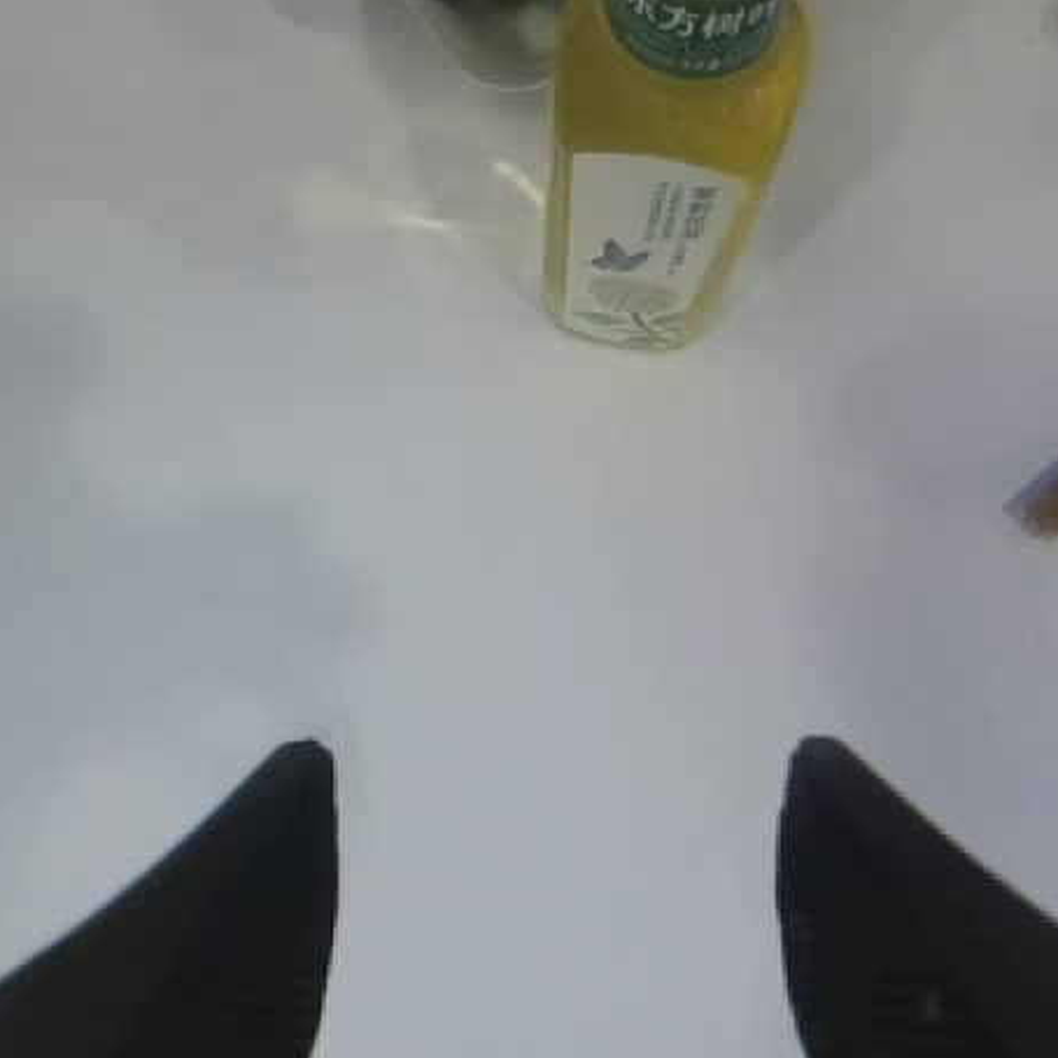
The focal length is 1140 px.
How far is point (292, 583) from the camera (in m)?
0.371
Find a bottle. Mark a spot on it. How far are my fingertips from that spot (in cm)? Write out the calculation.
Where the fingertips would meet: pixel (557, 820), depth: about 12.0 cm
Bottle: pixel (679, 87), depth: about 25.0 cm
Ahead = object depth - fingertip depth = 25.0 - 12.0 = 13.0 cm
Right of the fingertips: about 2.9 cm
Down from the fingertips: about -12.6 cm
Straight-line distance = sqrt(ahead^2 + right^2 + down^2) = sqrt(13.0^2 + 2.9^2 + (-12.6)^2) = 18.3 cm
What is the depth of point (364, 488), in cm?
37.8
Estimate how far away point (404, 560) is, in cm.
37.3
